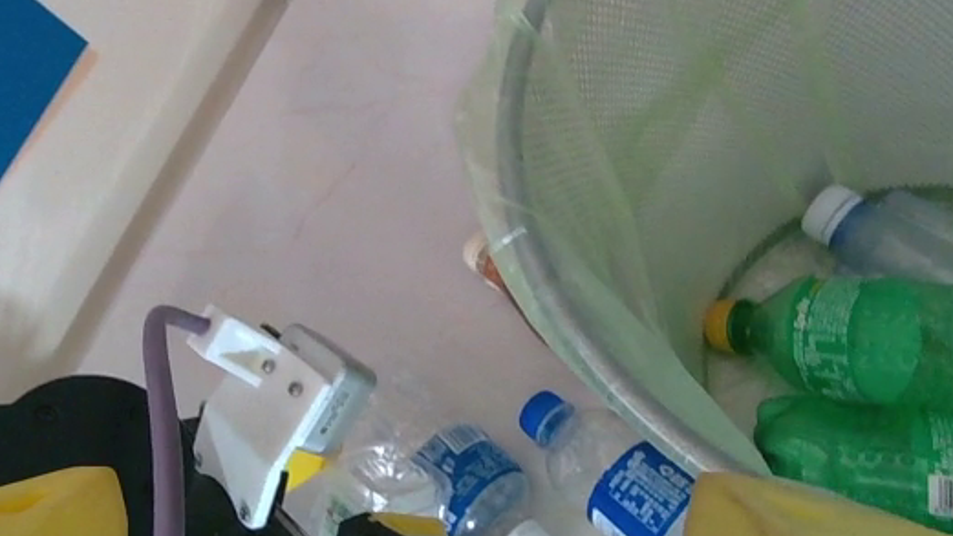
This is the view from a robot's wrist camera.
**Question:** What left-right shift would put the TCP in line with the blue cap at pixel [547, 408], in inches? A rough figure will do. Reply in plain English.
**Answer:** With respect to the gripper tips, the lateral displacement of the blue cap at pixel [547, 408] is 3 in to the right.

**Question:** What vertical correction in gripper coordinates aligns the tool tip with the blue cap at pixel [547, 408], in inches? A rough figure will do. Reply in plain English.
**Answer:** In gripper coordinates, the vertical correction needed to align with the blue cap at pixel [547, 408] is 8 in down.

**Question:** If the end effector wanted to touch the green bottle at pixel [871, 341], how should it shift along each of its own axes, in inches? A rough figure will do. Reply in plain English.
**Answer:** In the end effector's own frame, reaching the green bottle at pixel [871, 341] takes a move of 8 in to the right, 4 in down and 8 in forward.

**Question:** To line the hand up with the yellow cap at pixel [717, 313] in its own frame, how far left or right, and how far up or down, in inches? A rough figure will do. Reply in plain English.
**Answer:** The sideways and vertical offset from the gripper's axis to the yellow cap at pixel [717, 313] is 7 in to the right and 6 in down.

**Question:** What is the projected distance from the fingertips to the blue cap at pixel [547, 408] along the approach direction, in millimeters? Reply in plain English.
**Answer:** The axial distance from the jaws to the blue cap at pixel [547, 408] is 268 mm.

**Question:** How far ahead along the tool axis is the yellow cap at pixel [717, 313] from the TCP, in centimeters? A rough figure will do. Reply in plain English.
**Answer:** To be level with the yellow cap at pixel [717, 313], the gripper must still advance 28 cm.

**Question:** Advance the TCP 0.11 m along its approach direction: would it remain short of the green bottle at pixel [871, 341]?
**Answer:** Yes.

